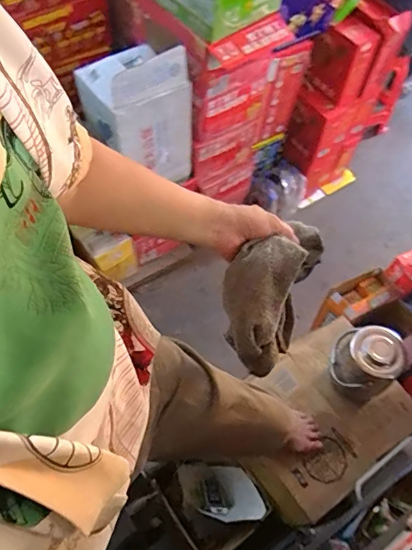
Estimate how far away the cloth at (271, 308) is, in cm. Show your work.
Opposite edges: (303, 223), (249, 372)
Actual size ~ 20.2 cm
Size in the image = sqrt((303 - 249)**2 + (372 - 223)**2) = 158 px
Focal length ~ 460 px
Depth = focal length * actual size / size in the image = 460 * 20.2 / 158 = 58.8 cm
